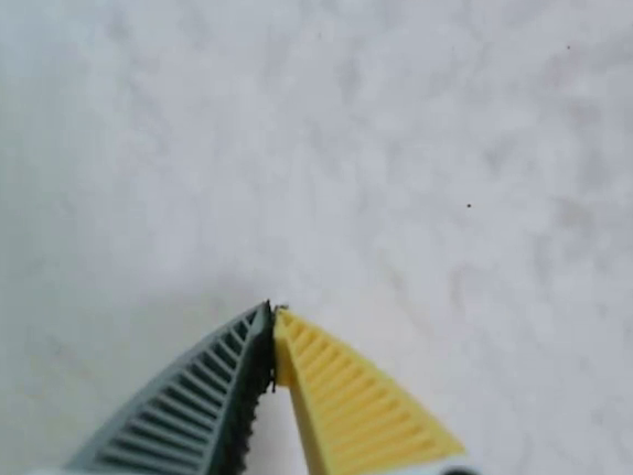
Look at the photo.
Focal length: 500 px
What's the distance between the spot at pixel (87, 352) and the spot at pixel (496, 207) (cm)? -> around 12.0 cm
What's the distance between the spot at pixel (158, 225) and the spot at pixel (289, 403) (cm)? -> around 6.2 cm
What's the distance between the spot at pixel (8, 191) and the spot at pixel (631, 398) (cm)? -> around 18.2 cm
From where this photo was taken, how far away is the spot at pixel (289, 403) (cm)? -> around 13.4 cm
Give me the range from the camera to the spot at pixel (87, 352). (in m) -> around 0.138 m
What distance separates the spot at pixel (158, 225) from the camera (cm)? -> around 14.2 cm
